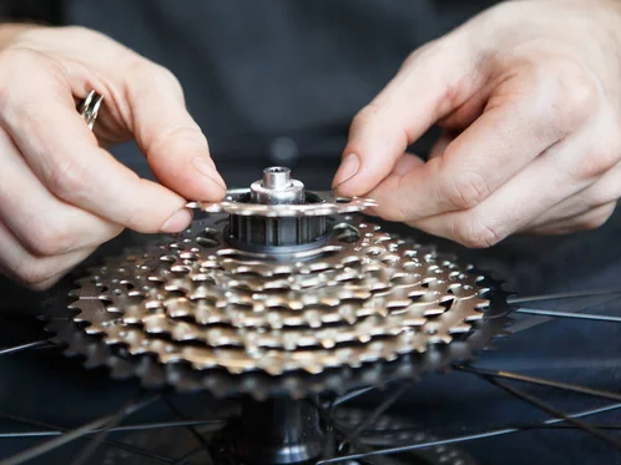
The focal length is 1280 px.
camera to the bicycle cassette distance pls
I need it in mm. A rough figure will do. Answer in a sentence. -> The bicycle cassette appears at a camera distance of 399 millimeters.
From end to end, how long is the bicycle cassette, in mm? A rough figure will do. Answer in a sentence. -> At full length, the bicycle cassette measures close to 143 millimeters.
